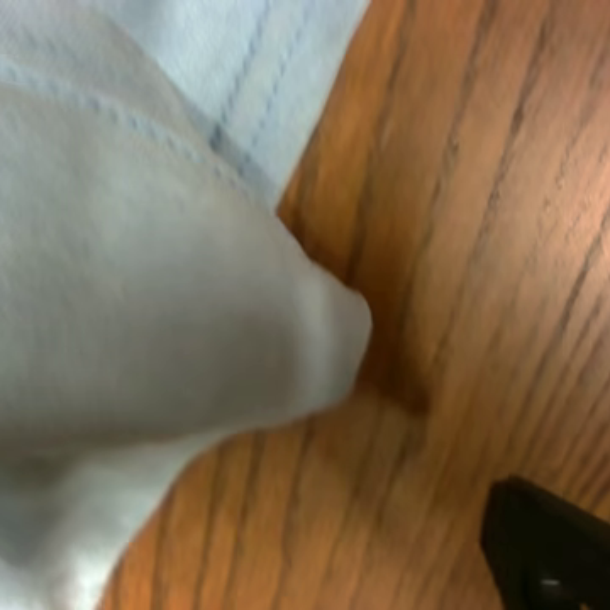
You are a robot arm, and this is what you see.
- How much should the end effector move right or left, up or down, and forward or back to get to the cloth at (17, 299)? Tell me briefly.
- 3.9 cm to the left, 3.0 cm up and 2.0 cm forward.
